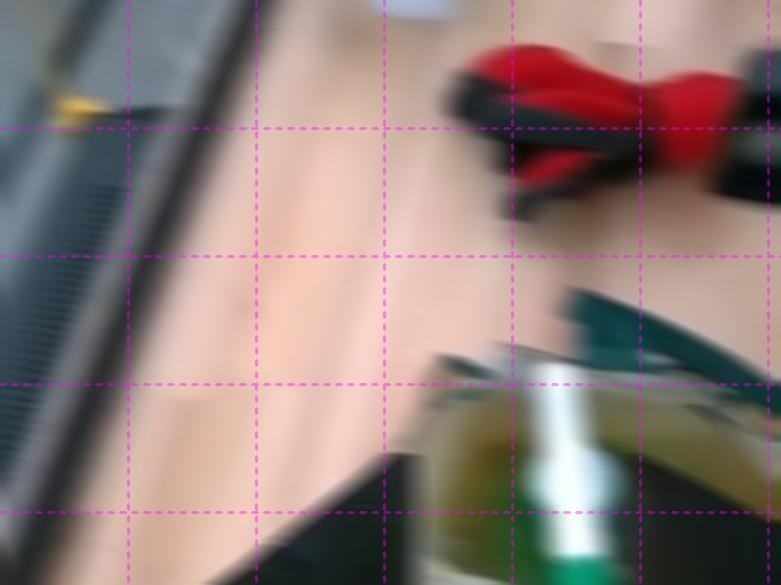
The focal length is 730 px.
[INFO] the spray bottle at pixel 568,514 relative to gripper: 2.2cm to the right, 5.7cm down and 8.7cm forward
